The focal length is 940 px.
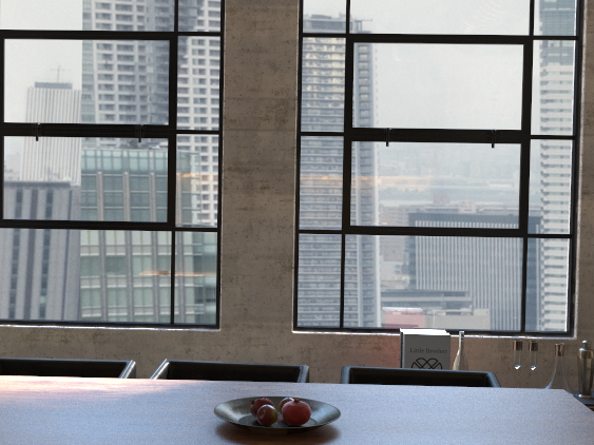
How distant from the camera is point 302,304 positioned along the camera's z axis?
19.8ft

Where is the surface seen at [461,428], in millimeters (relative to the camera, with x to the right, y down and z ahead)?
(561, 704, 3236)

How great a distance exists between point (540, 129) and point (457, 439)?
3.33 metres

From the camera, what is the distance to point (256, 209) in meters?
5.92

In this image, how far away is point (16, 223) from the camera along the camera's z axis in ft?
19.6

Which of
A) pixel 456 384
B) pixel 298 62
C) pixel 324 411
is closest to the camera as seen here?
pixel 324 411

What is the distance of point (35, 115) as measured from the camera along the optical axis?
234 inches

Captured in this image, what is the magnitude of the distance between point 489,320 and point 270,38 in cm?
226

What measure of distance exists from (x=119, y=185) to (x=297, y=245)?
3.95 feet

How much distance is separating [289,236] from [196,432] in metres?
2.93

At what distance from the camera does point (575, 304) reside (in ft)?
19.7

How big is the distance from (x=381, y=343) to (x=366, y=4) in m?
2.15

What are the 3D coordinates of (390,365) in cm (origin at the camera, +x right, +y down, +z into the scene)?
(59, 91, 598)

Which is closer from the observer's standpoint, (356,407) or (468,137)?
(356,407)

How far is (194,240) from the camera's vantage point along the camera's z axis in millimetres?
5998

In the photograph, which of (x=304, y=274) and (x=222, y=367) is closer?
(x=222, y=367)

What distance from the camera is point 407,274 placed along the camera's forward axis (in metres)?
6.03

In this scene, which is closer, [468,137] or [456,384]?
[456,384]

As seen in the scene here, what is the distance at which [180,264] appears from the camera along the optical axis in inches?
236

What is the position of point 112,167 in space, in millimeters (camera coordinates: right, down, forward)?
(-1188, -357, 5966)

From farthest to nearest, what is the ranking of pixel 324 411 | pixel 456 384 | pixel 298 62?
pixel 298 62 > pixel 456 384 > pixel 324 411

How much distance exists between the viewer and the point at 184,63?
19.5 ft

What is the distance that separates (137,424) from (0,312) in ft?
10.4
